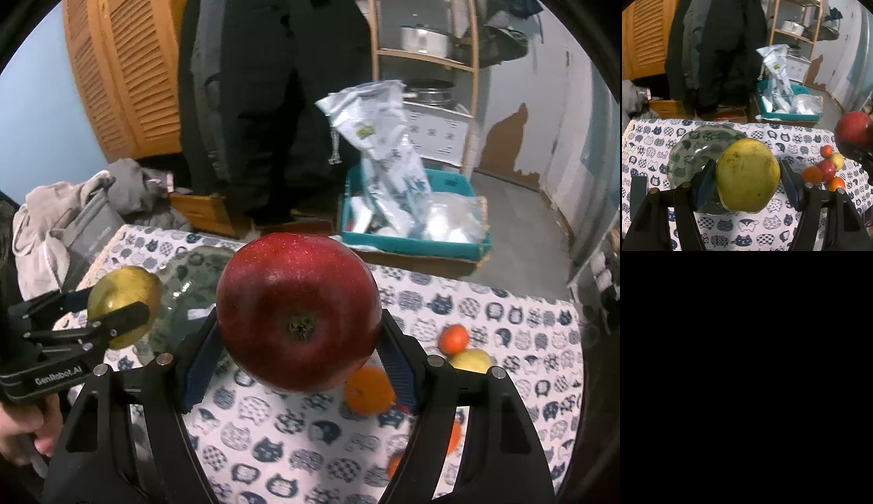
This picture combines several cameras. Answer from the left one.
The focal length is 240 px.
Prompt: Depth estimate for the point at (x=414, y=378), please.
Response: 6.3cm

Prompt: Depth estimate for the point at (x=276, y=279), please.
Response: 7.6cm

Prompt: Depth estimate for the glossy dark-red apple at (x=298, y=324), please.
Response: 7.4cm

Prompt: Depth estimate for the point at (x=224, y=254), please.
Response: 43.7cm

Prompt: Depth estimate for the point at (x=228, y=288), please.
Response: 8.3cm

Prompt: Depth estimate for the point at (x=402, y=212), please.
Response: 50.1cm

